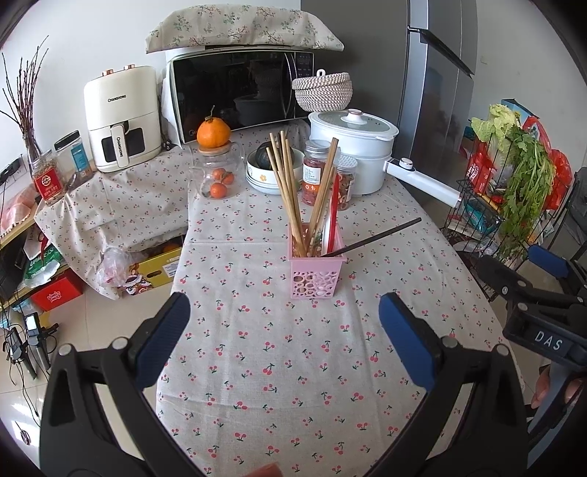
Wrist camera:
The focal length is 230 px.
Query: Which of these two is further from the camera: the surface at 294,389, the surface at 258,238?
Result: The surface at 258,238, by depth.
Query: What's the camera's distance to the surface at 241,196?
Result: Looks like 22 in.
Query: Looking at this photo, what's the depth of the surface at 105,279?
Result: 19 in or so.
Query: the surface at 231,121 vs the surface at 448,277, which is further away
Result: The surface at 231,121 is more distant.
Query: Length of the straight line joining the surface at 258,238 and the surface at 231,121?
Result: My estimate is 15 in.
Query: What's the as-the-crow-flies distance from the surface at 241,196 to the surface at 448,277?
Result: About 20 in.
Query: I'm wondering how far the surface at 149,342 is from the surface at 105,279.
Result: Somewhere around 25 in.
